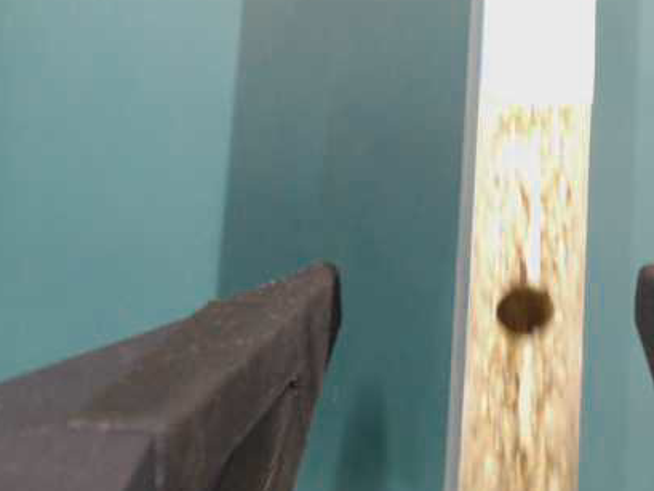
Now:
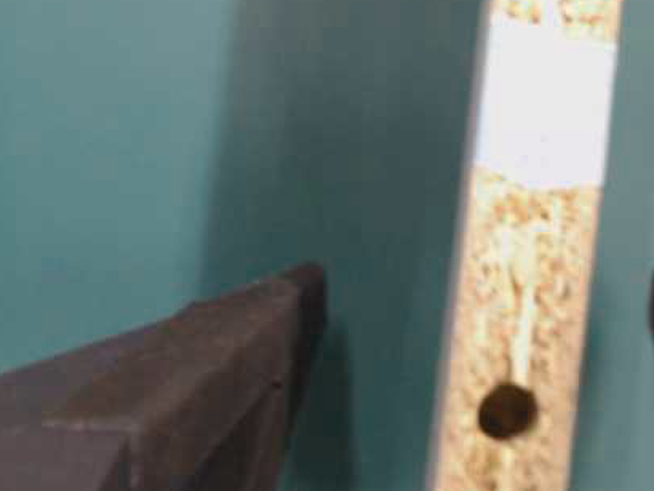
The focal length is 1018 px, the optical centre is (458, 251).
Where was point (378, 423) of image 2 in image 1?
[398, 363]
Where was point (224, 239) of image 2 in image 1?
[243, 199]
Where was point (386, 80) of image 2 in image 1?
[386, 43]
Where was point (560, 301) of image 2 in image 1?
[564, 207]
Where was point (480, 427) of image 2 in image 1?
[500, 324]
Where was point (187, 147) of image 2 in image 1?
[204, 116]
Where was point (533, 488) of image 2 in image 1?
[552, 382]
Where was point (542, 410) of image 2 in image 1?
[555, 307]
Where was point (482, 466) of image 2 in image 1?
[503, 361]
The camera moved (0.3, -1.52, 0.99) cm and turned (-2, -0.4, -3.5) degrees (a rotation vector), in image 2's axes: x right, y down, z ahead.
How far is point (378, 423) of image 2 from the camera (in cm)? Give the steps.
In image 1: (398, 363)
Lens distortion: small
Corrected for the turn = (398, 363) rotated by (2, 0.4, 3.5) degrees = (400, 324)
Disparity in y = 324 - 423 = -99 px
Pixels from centre = 324 - 251 = 73 px
Depth = (focal length * move down - pixels from centre * move ahead) / disparity = (1018 * (-1.52) - 73 * 0.99) / (-99) = (-1547.36 - 72.27) / (-99) = -1619.63 / (-99) = 16.4 cm
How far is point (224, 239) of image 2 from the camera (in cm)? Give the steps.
In image 1: (243, 199)
Lens distortion: small
Corrected for the turn = (243, 199) rotated by (2, 0.4, 3.5) degrees = (255, 151)
Disparity in y = 151 - 239 = -88 px
Pixels from centre = 151 - 251 = -100 px
Depth = (focal length * move down - pixels from centre * move ahead) / disparity = (1018 * (-1.52) - (-100) * 0.99) / (-88) = (-1547.36 - (-99)) / (-88) = -1448.36 / (-88) = 16.5 cm
